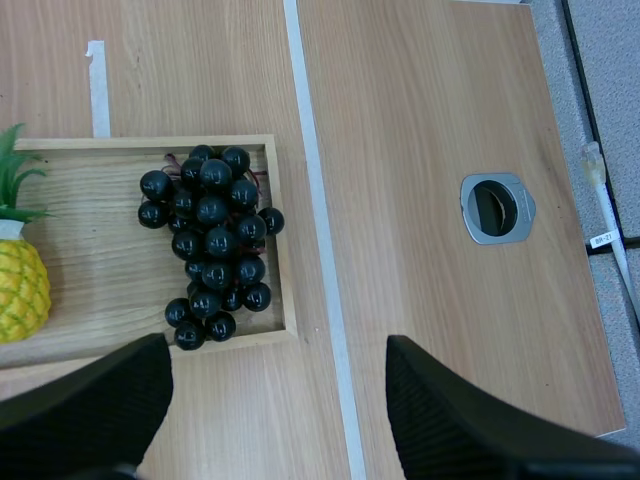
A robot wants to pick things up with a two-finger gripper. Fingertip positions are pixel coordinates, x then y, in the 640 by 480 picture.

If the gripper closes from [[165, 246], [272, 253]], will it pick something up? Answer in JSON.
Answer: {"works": true}

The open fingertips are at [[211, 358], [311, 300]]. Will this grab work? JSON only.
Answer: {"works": false, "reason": "slips"}

